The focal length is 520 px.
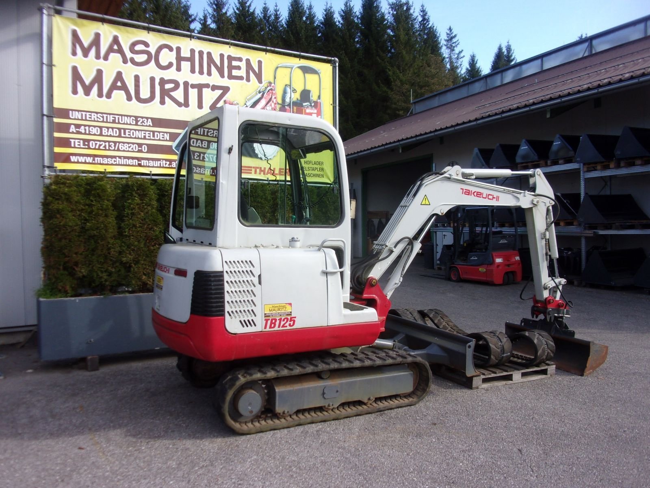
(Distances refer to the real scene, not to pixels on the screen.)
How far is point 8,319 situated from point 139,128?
3.25m

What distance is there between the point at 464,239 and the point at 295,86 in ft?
31.0

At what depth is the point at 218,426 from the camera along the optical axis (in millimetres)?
4500

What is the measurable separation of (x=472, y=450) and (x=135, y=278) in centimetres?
445

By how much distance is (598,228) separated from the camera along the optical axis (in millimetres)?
11984

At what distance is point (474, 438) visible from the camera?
424 cm

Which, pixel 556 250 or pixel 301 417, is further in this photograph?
pixel 556 250

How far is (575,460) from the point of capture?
153 inches

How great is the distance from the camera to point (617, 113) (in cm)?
1294

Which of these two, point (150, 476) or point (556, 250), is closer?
point (150, 476)

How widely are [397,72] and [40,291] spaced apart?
34884mm

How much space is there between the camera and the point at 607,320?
874 cm

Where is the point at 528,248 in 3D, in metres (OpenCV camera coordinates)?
(5.97, 0.14, 15.38)

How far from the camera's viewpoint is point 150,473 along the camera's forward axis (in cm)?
372

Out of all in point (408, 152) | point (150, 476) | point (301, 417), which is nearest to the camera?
point (150, 476)

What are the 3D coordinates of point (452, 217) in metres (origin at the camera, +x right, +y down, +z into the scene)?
(3.68, -0.77, 15.13)

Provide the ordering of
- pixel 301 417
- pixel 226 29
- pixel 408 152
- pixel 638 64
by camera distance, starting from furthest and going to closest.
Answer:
pixel 226 29
pixel 408 152
pixel 638 64
pixel 301 417

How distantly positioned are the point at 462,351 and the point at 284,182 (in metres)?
2.47

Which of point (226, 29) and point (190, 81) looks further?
point (226, 29)

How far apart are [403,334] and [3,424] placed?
4.05 m

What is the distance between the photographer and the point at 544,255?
6.25m

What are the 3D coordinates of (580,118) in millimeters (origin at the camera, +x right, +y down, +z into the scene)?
(6835, -3350, 13992)

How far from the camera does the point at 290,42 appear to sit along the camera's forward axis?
38.1 metres
